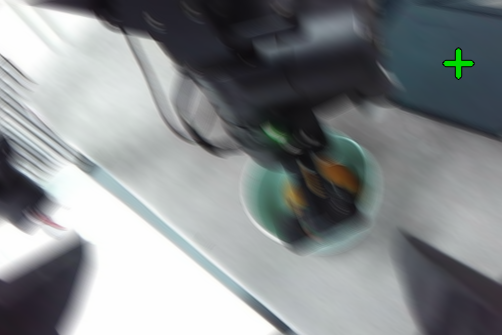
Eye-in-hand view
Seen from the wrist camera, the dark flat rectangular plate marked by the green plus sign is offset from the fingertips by 9.2 in right.
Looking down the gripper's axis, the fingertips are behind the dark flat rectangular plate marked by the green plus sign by 13.9 in.
